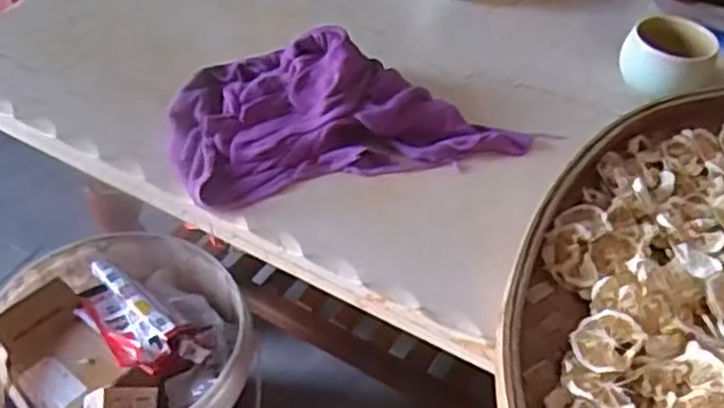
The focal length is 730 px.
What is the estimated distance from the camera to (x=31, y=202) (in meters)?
1.390

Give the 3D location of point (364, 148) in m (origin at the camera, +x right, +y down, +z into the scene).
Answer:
(0.003, -0.048, 0.634)

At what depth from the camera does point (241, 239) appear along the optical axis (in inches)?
23.63

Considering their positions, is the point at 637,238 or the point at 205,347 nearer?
the point at 637,238

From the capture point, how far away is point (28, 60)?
30.40 inches

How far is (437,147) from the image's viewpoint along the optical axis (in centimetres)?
64.4

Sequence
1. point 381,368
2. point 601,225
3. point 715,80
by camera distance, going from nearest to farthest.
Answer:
point 601,225 < point 715,80 < point 381,368

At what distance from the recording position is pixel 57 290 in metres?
0.839

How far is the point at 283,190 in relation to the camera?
2.019 ft

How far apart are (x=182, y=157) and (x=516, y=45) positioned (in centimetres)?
37.9

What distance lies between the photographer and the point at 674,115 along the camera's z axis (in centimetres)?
66.5

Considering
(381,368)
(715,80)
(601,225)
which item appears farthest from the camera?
(381,368)

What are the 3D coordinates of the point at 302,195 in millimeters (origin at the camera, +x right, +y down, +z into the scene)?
(-50, -7, 615)

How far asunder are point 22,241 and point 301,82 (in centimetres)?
86.0

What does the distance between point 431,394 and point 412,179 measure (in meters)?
0.456

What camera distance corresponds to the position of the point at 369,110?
25.00 inches

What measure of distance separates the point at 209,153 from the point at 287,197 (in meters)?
0.083

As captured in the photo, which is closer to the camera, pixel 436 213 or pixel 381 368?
pixel 436 213

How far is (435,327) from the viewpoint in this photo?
53.2 cm

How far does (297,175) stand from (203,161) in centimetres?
8.0

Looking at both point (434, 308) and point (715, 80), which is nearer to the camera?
point (434, 308)

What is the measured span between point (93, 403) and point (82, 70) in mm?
335

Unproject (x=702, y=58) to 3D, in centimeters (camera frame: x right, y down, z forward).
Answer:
(32.8, -14.0, 70.7)
